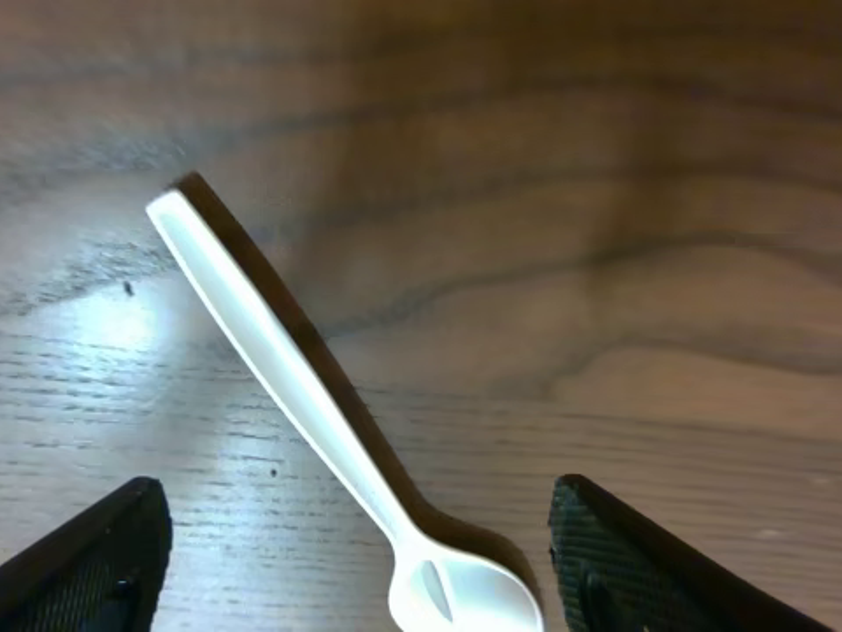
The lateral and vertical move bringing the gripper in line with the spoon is 2.8 centimetres right and 6.1 centimetres down.
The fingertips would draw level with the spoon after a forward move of 3.7 centimetres.
